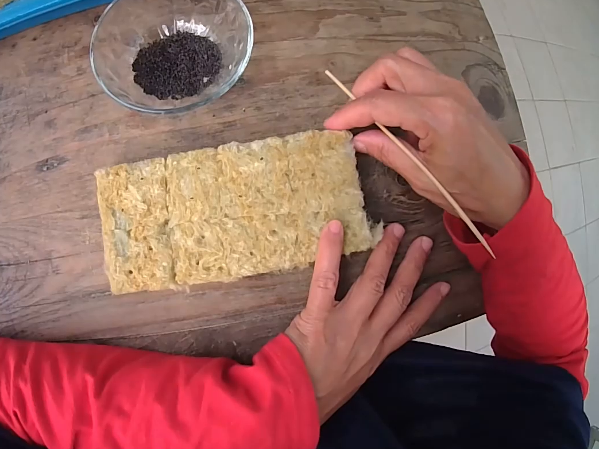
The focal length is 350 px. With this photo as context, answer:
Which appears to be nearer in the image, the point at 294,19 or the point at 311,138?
the point at 311,138

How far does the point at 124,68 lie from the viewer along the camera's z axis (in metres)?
0.181

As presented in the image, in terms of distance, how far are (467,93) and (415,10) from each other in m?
0.131

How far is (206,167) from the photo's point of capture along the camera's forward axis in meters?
0.188

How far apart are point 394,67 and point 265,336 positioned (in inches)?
7.01

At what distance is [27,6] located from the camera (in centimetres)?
13.5

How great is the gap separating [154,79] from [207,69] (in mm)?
34

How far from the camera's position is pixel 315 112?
225 millimetres

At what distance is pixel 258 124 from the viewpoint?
0.217m

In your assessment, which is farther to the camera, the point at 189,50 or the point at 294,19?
the point at 294,19

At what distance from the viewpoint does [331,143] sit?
0.671 feet

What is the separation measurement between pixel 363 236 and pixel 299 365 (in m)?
0.084

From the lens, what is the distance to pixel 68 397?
0.135 metres

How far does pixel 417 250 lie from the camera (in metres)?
0.229

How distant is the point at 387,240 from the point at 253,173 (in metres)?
0.094

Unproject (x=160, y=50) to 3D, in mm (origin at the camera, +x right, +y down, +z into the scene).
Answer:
(-86, -112, 193)

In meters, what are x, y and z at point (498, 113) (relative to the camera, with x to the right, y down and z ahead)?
(0.176, -0.091, 0.258)

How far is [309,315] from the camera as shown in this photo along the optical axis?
0.194 meters

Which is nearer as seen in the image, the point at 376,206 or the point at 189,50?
the point at 189,50

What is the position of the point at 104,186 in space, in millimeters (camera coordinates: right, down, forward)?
(-109, -21, 176)

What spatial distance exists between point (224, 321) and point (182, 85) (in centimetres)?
14.9
